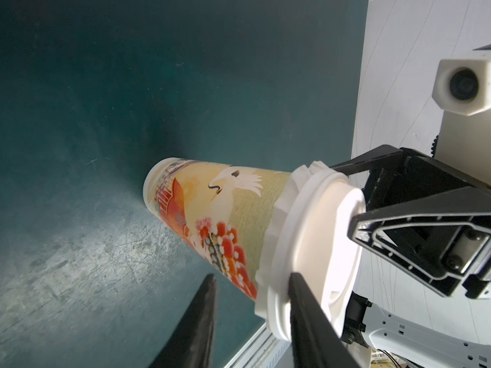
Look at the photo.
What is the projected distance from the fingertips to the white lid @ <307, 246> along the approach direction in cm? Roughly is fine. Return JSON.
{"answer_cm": 1}
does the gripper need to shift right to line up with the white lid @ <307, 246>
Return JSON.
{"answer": true}
